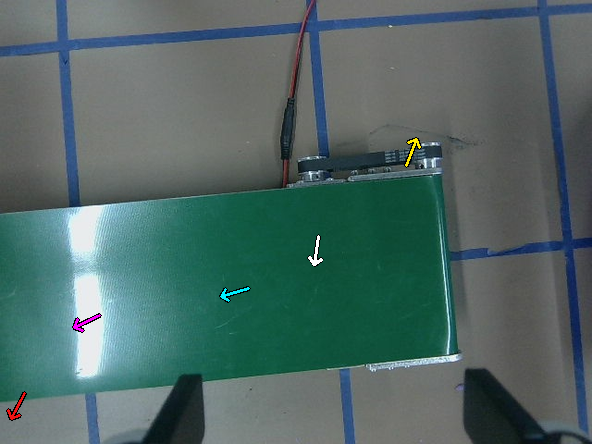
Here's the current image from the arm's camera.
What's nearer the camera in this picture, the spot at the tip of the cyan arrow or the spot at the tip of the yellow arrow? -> the spot at the tip of the cyan arrow
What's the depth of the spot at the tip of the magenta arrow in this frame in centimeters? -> approximately 34.0 cm
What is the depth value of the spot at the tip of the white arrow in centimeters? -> approximately 35.2 cm
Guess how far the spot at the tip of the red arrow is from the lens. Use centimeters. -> approximately 40.1 cm
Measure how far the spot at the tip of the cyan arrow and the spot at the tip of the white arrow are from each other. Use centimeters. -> approximately 8.0 cm
